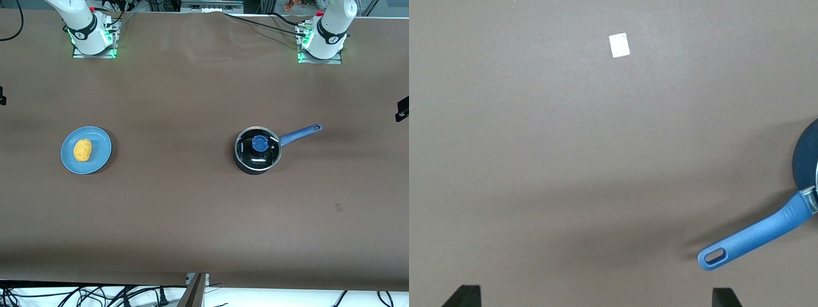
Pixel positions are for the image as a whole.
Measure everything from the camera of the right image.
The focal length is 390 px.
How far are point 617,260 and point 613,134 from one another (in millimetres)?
189

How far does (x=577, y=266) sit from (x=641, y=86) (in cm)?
28.1

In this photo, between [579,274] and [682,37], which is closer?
[682,37]

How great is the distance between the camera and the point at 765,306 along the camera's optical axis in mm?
593

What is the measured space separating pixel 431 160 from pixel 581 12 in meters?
0.303

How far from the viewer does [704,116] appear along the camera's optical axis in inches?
22.00

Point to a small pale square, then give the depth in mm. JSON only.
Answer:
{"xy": [619, 46], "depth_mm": 548}

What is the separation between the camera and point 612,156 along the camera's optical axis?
567mm

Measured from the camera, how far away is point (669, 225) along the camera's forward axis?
579 millimetres

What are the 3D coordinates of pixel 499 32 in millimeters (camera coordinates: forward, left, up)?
(547, 160, 169)

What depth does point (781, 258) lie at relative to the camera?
58.4 centimetres

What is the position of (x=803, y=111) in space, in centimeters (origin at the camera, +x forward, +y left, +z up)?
(55.6, -27.4, 6.1)

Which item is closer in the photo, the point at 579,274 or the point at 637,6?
the point at 637,6

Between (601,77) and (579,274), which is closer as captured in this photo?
(601,77)

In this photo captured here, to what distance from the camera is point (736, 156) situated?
22.26 inches

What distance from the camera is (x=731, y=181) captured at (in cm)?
57.0

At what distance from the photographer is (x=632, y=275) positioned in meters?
0.589

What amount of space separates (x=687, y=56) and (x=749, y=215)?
0.251 m
